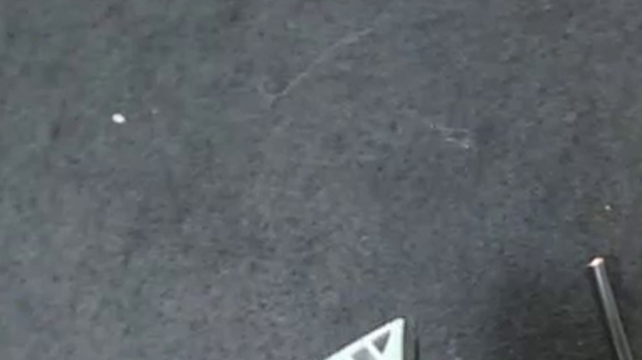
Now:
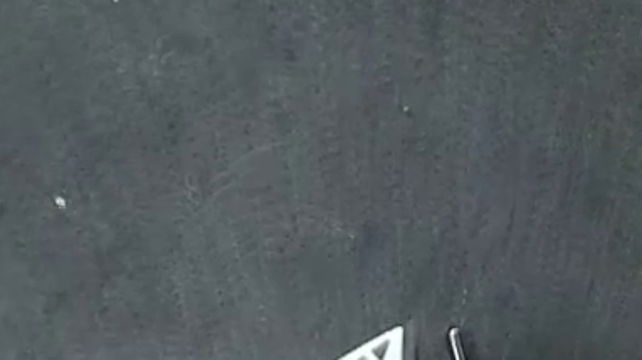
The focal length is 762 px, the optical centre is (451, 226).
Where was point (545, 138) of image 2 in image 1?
out of view
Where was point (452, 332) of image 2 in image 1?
[595, 261]
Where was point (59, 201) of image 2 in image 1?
[117, 118]
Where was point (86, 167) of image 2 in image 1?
[143, 76]
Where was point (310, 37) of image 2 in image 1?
out of view
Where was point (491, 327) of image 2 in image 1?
[641, 249]
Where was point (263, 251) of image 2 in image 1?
[360, 169]
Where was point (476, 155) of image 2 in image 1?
[617, 30]
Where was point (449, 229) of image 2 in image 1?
[585, 130]
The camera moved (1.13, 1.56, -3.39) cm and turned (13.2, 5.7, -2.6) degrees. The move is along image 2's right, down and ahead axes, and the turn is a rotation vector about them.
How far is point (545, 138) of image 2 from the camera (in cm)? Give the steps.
Match in image 1: out of view, so can't triangulate
Estimated depth ≈ 18.8 cm
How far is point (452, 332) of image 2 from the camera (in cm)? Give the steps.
Match in image 1: (595, 261)
Lens distortion: small
Without the rotation = (595, 261) rotated by (-13.2, -5.7, 2.6) degrees = (516, 445)
Shift in y = 445 - 332 = 113 px
Pixels from centre = 445 - 226 = 219 px
Depth = (focal length · move down - pixels from centre · move ahead) / shift = (762 · 1.56 - 219 · (-3.39)) / 113 = (1188.72 - (-742.41)) / 113 = 1931.13 / 113 = 17.1 cm
